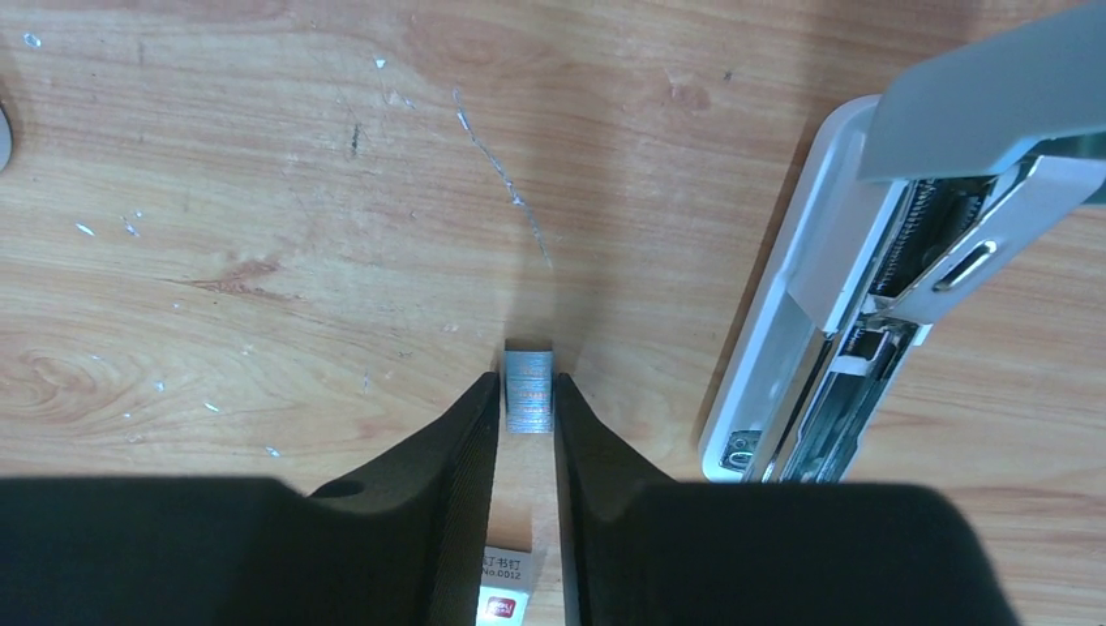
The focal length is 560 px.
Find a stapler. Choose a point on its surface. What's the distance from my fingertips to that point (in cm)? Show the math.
Where the fingertips would meet: pixel (525, 383), depth ≈ 14.9 cm
Stapler: pixel (954, 162), depth ≈ 8.1 cm
Forward = object depth − fingertip depth = 8.1 − 14.9 = -6.8 cm
Right of the fingertips ≈ 6.5 cm
Down from the fingertips ≈ -4.1 cm
Distance = √(forward² + right² + down²) = √((-6.8)² + 6.5² + (-4.1)²) = 10.3 cm
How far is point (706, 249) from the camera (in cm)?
13.3
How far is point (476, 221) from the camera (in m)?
0.129
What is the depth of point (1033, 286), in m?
0.138
